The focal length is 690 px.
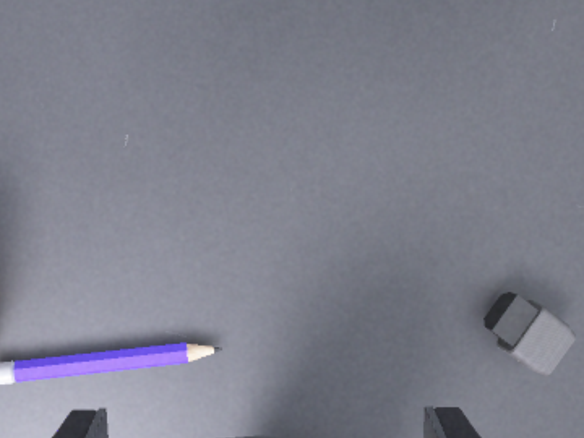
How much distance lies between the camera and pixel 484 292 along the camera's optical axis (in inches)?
12.09

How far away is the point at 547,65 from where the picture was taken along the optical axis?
0.988 ft

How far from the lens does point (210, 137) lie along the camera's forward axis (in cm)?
27.6

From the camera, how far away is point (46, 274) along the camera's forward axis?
270 mm

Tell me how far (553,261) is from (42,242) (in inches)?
8.64

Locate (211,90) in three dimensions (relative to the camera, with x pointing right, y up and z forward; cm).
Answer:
(-3.2, 5.2, 27.4)

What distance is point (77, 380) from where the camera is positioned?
0.908 feet

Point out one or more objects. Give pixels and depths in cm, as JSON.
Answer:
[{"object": "plug", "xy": [529, 333], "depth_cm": 29.6}, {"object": "pencil", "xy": [96, 362], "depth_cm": 27.0}]

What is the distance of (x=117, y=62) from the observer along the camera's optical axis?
26.6cm

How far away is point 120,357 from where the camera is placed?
271 mm

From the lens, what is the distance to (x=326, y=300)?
0.294 m

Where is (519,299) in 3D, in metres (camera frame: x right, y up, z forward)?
(0.096, -0.034, 0.296)
